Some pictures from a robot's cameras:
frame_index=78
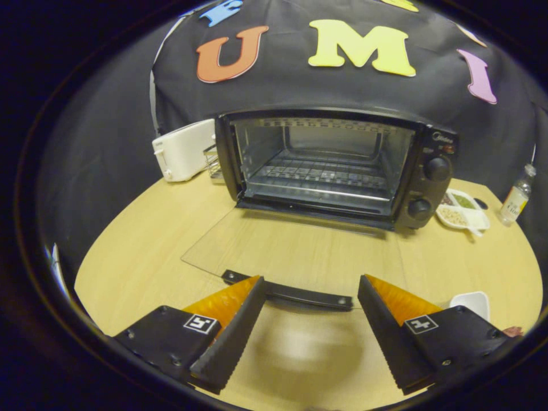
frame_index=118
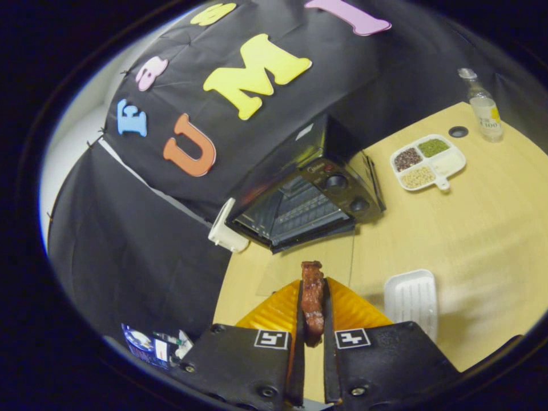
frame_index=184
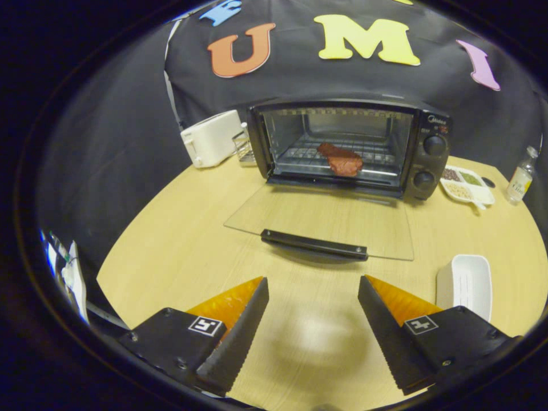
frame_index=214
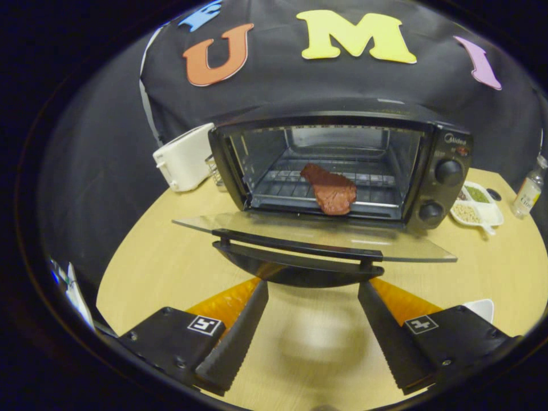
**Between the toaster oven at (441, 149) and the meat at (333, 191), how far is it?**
16.6 cm

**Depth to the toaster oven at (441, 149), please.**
12.5 cm

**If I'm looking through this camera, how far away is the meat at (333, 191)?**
25.7 cm

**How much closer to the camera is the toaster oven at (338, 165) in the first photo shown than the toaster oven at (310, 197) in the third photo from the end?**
13.8 cm

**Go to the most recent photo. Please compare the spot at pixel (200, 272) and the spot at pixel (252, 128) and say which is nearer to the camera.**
The spot at pixel (252, 128)

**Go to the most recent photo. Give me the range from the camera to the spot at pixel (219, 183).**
46.5 cm

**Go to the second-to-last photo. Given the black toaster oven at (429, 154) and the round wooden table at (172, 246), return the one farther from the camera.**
The round wooden table

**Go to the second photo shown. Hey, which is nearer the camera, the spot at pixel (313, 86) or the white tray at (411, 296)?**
The white tray at (411, 296)

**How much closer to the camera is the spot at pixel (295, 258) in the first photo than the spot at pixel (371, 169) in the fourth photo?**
8.0 cm

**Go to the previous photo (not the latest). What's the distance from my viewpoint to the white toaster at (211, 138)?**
51.3 cm

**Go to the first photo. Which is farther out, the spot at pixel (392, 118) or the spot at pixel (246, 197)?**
The spot at pixel (246, 197)

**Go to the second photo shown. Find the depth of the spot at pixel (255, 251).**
68.7 cm

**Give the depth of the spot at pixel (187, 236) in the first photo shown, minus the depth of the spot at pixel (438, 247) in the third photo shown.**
11.7 cm

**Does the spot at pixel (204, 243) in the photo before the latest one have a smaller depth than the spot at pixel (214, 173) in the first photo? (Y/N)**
Y

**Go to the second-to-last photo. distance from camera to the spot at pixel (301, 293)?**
19.7 cm

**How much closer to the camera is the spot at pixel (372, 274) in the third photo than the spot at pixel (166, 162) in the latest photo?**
24.0 cm

